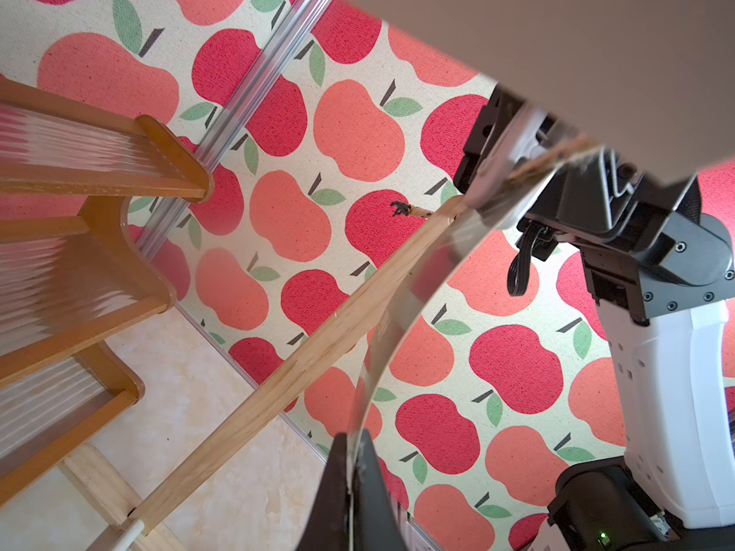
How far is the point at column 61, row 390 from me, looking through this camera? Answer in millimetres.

355 mm.

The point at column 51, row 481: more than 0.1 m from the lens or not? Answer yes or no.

yes

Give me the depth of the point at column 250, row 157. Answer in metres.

The depth is 0.605 m.

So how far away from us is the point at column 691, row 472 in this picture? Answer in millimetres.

I'd say 239 mm.

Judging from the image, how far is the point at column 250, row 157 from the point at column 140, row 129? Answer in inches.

11.9 in or so.

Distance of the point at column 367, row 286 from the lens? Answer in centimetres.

The depth is 23.1 cm.

